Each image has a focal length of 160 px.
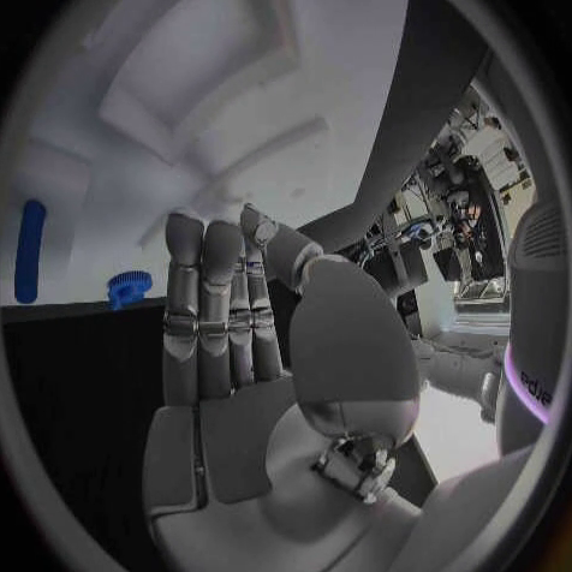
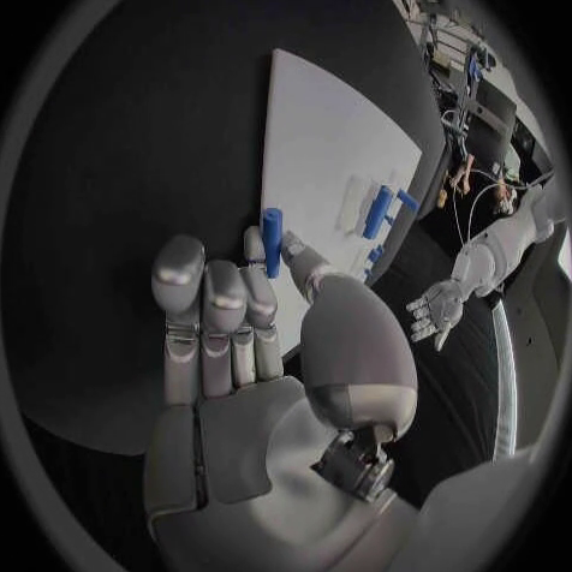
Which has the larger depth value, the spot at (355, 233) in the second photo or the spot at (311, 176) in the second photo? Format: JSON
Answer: {"estimate": "spot at (355, 233) in the second photo"}
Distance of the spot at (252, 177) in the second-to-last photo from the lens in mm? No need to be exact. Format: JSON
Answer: {"estimate_mm": 109}
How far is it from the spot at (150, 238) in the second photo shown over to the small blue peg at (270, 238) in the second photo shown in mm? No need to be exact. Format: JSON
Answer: {"estimate_mm": 88}
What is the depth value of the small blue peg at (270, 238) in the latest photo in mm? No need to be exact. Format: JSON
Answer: {"estimate_mm": 125}
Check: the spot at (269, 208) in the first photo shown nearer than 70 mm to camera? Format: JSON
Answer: {"estimate": false}
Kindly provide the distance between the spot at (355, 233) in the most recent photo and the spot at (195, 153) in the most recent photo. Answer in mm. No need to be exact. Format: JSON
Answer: {"estimate_mm": 237}
